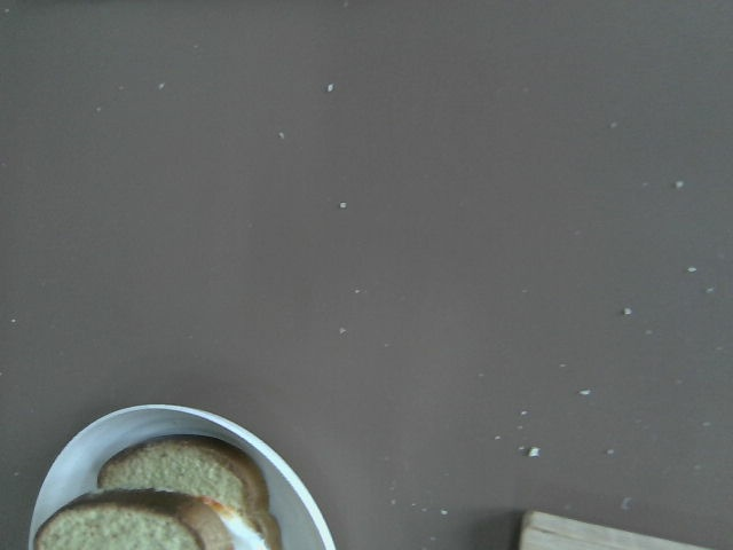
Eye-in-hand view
sensor-to-point (540, 353) distance (mm):
250
point (222, 150) distance to camera (mm):
303
point (290, 423) depth from viewpoint (mm):
291
camera depth of point (282, 97) (mm):
291
point (18, 431)/point (371, 434) farther from lens:
point (18, 431)
